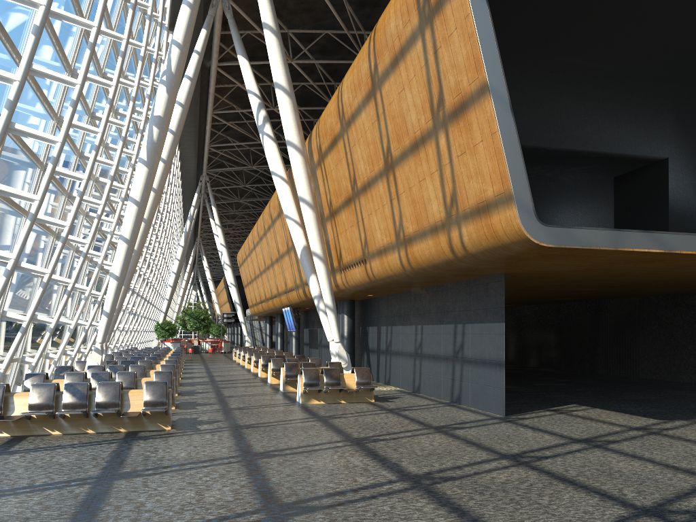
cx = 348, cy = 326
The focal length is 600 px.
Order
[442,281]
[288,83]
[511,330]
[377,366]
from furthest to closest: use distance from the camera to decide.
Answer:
[511,330], [377,366], [288,83], [442,281]

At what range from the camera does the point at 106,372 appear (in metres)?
13.7

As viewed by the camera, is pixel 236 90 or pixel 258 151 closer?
pixel 236 90

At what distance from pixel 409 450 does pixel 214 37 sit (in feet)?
76.2

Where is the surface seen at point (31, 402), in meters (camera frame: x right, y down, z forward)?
(-5.48, 1.32, 10.39)

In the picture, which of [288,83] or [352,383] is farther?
[288,83]

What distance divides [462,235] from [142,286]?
35.4m

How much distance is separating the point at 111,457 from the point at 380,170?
27.2 ft

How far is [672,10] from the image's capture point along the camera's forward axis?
12.5m

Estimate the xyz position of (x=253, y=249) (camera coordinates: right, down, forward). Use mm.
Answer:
(-5830, -4690, 36842)

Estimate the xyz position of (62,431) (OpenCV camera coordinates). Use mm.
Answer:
(-5002, 1853, 10487)

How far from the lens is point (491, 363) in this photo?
521 inches

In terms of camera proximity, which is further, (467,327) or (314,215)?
(314,215)

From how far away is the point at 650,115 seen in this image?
644 inches

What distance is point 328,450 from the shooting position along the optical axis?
903cm

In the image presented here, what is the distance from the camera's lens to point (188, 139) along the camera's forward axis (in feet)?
125

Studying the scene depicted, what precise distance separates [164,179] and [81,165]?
13.2ft

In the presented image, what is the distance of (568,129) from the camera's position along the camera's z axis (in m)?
15.7

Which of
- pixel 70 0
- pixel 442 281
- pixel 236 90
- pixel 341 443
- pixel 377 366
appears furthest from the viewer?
pixel 236 90

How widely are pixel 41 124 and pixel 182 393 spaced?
7.96 meters

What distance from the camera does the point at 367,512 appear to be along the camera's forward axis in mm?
5925

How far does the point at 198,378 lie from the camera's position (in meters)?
22.8

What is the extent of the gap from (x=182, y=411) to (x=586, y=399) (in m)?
10.3
